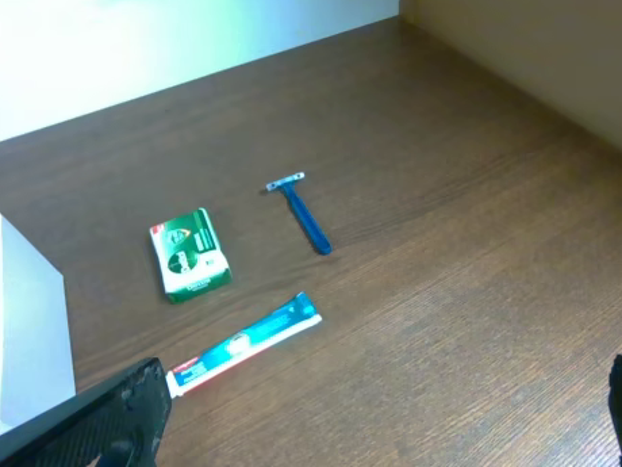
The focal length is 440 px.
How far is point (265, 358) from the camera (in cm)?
37.0
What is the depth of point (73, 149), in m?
0.562
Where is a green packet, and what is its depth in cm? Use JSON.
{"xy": [194, 264], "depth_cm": 40.2}
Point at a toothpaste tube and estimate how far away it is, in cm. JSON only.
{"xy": [295, 317], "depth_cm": 38.4}
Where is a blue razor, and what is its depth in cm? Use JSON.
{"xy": [283, 183], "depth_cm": 49.9}
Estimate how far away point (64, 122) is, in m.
0.604
